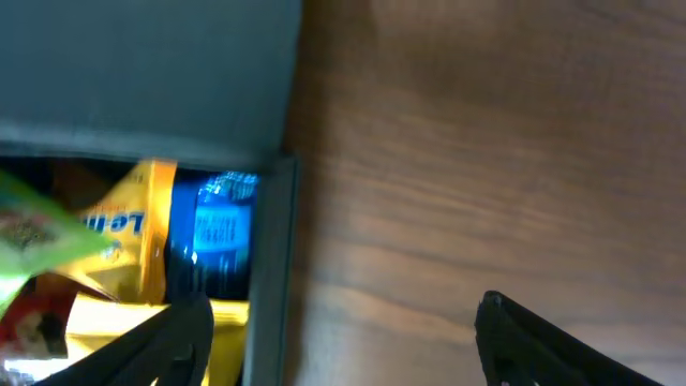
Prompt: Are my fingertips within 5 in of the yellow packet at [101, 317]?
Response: Yep

